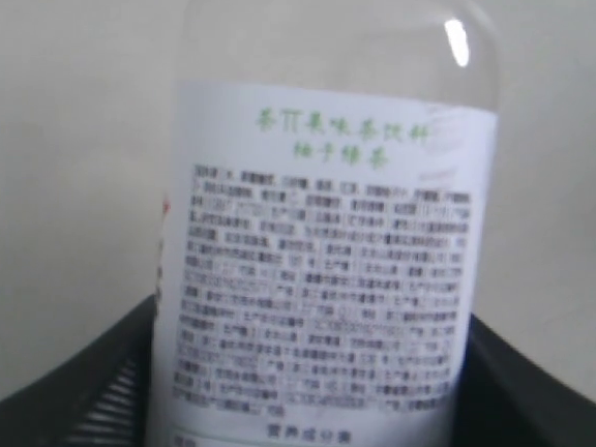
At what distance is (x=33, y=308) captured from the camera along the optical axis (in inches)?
7.76

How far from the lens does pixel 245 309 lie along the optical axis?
0.267 ft

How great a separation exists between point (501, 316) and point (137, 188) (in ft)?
0.496

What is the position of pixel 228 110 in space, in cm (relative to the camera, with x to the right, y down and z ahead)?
(-1.1, -1.7, 7.8)

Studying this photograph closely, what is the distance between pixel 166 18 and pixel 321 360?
0.500 feet

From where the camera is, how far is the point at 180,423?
0.282ft

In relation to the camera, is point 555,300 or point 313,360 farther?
point 555,300

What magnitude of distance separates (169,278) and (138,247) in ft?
0.384

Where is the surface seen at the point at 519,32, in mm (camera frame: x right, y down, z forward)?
(85, -73, 193)

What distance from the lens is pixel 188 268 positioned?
83 millimetres

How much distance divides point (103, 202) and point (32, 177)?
2.7 cm

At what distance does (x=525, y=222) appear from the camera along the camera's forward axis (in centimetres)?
20.2

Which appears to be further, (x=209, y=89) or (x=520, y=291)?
(x=520, y=291)

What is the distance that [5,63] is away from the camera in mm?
187

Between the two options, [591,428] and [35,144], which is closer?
[591,428]

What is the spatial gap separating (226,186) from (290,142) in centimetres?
1.2

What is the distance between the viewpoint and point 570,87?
19.7 centimetres

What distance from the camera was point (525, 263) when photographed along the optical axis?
0.669ft

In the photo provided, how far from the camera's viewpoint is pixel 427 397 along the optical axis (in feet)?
0.290

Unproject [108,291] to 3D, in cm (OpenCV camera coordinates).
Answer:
(-7.2, 2.6, 19.8)

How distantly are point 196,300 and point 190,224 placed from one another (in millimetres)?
12
